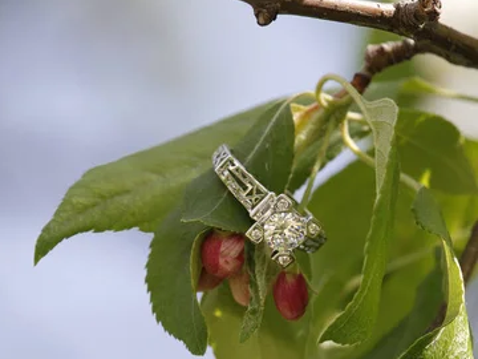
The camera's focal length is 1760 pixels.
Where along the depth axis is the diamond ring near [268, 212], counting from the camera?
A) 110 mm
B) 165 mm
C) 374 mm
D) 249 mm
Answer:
D
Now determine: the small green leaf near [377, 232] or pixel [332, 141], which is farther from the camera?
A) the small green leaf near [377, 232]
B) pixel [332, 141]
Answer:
B
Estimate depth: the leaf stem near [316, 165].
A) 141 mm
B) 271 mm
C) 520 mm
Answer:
B
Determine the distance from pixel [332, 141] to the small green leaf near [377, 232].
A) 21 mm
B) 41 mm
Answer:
B
